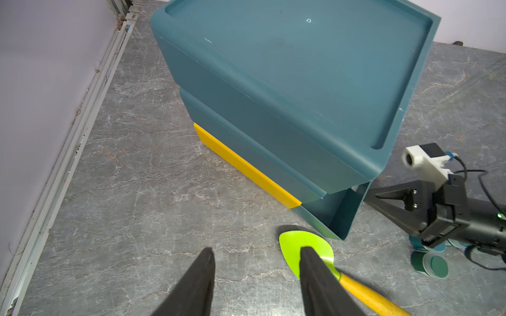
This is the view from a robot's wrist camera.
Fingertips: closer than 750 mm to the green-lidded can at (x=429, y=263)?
Yes.
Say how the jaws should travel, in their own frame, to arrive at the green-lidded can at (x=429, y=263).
280 mm right, 185 mm down and 117 mm forward.
